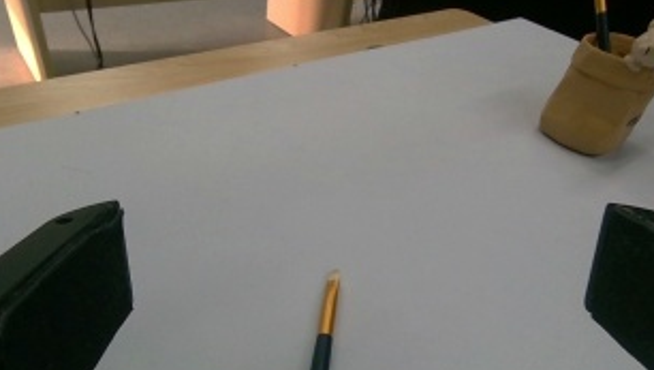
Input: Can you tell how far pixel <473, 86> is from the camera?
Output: 465 mm.
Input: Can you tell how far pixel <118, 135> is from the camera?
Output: 314 mm.
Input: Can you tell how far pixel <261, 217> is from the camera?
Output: 272 mm.
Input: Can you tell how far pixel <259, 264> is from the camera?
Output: 242 mm.
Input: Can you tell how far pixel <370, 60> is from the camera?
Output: 482 mm.
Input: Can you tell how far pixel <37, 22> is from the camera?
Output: 1314 mm.
